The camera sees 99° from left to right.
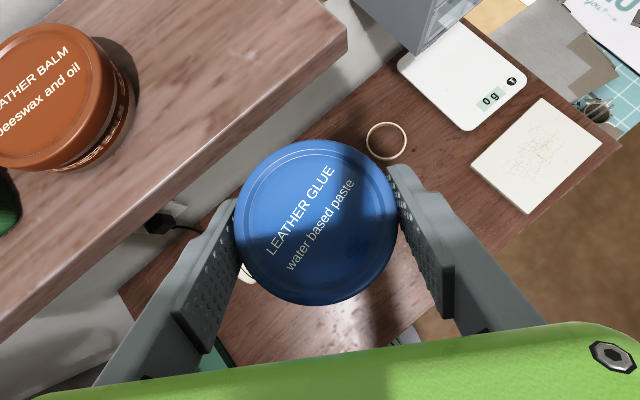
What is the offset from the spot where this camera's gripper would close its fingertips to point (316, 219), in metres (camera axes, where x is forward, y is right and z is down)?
(-0.028, 0.001, 0.011)

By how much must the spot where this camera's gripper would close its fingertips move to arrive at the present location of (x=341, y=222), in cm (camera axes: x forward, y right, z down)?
(-3.0, 1.1, 1.2)

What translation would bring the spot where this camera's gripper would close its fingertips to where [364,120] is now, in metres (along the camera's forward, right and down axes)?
(0.459, 0.101, -0.174)

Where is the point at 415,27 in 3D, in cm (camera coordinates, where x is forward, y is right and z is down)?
(31.1, 10.9, -19.7)

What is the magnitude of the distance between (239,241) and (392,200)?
0.068 meters

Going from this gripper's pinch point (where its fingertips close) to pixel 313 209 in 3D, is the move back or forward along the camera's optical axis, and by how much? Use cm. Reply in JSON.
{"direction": "back", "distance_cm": 2.7}

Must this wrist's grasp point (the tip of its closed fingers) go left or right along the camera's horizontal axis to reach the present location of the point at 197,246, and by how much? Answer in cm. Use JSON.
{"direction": "left", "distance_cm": 4.5}

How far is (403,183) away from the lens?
0.114 metres

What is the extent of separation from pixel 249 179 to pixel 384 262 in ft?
0.227

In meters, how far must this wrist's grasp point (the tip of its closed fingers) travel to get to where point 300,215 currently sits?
0.029

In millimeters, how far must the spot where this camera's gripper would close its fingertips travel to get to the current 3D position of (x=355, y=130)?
489

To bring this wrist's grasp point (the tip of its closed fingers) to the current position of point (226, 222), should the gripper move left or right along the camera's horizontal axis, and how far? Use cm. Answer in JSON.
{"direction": "left", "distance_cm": 3.9}

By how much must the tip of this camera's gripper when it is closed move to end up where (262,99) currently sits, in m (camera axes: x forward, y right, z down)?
(0.019, -0.033, -0.059)

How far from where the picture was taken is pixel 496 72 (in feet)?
1.852

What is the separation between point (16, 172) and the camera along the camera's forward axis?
18.0 centimetres

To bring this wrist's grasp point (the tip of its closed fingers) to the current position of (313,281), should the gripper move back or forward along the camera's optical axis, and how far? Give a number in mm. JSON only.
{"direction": "back", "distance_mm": 32}

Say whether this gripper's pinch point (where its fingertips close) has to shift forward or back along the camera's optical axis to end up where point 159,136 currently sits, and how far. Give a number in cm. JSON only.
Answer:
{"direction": "forward", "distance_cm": 2.3}

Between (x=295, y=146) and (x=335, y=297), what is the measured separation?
67 mm

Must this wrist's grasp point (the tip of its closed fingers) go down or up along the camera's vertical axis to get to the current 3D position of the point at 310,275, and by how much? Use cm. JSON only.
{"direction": "down", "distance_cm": 3.4}

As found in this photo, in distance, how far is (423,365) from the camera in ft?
0.132
